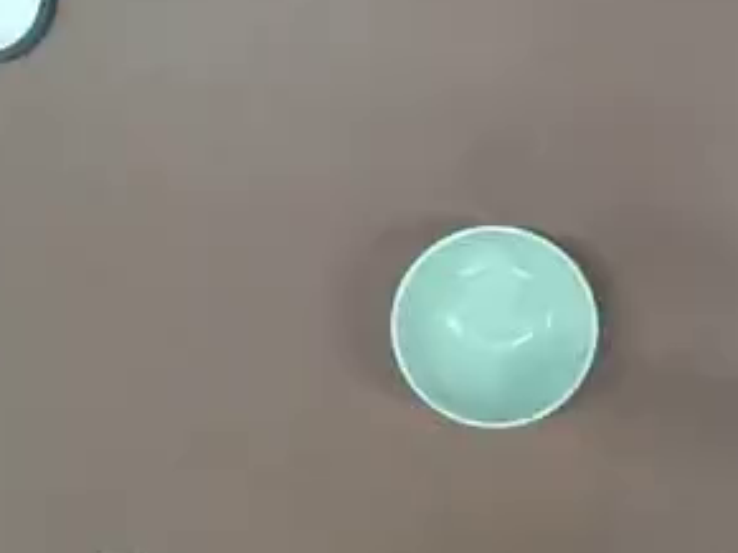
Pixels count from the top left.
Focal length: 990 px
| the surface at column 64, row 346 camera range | 26in. |
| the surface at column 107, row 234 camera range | 26in. |
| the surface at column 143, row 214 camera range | 25in. |
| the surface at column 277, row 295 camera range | 25in. |
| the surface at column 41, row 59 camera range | 25in. |
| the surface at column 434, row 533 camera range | 26in. |
